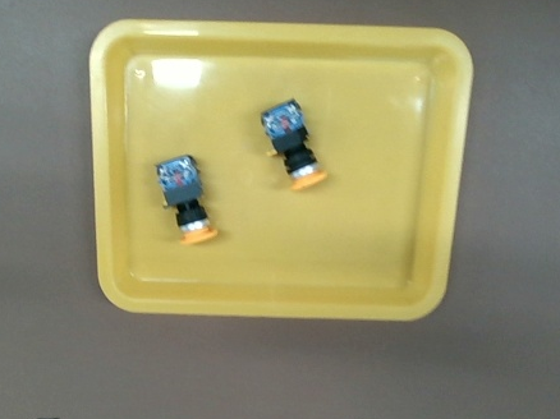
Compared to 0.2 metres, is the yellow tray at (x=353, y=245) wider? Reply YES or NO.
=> YES.
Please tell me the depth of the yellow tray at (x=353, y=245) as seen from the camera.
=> About 490 millimetres.
